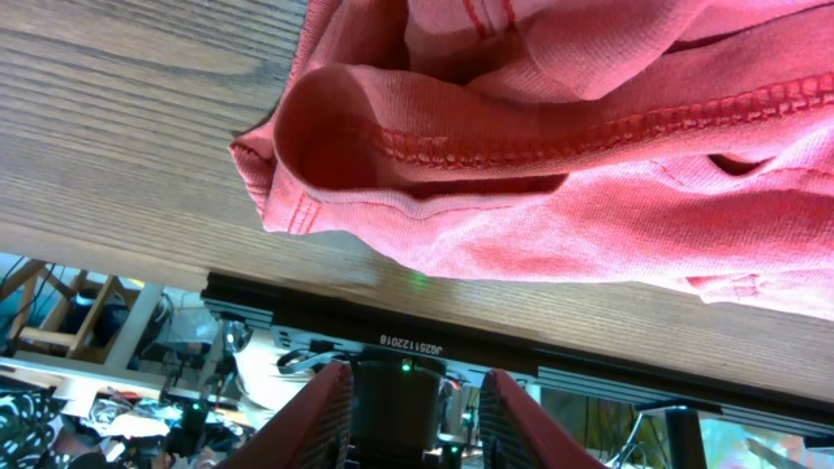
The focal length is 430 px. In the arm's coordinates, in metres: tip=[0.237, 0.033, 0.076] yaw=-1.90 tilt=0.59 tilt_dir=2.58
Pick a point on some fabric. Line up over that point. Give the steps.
Fabric: pixel (566, 141)
Going straight down, the gripper lands at: (440, 222)
Error right in the image ≈ 0.022 m
Error up in the image ≈ 0.039 m
Image right, in the arm's axes = (cos(yaw), sin(yaw)) = (cos(-1.90), sin(-1.90)) = (-0.323, -0.946)
Image up, in the arm's axes = (-sin(yaw), cos(yaw)) = (0.946, -0.323)
Move = error right · image right + error up · image up = 0.022 · (-0.323, -0.946) + 0.039 · (0.946, -0.323) = (0.030, -0.033) m
Target = tip + move = (0.237, 0.033) + (0.030, -0.033) = (0.267, 0.000) m
Distance to move = √(0.030² + (-0.033)²) = 0.045 m
Lined up already (within 0.02 m)? 0.045 ≥ 0.02, so no
